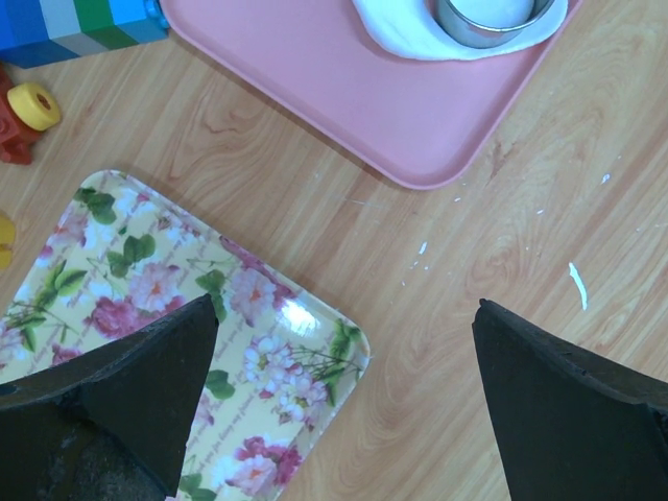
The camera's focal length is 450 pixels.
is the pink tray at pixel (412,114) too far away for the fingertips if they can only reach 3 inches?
Yes
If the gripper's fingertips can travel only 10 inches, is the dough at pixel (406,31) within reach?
Yes
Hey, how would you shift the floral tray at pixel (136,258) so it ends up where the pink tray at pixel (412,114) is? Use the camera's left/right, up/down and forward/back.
7.1 inches to the right, 3.6 inches up and 0.4 inches back
